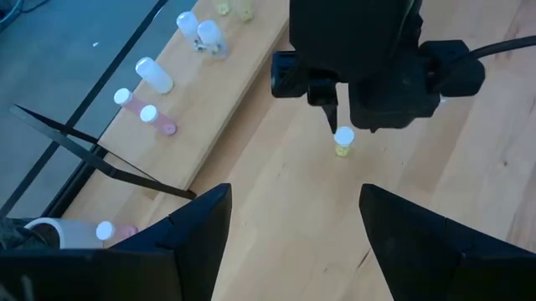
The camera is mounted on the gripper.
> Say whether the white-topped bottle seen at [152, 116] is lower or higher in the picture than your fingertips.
higher
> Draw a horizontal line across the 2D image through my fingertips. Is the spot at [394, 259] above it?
no
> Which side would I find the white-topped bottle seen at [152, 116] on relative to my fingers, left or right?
left
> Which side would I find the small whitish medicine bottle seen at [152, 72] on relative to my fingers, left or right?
left
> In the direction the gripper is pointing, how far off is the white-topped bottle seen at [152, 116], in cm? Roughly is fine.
29
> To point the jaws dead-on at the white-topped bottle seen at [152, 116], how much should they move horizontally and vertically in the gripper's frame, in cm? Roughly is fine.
left by 18 / down by 3
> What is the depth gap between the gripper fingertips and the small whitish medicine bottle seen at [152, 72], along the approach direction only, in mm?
354
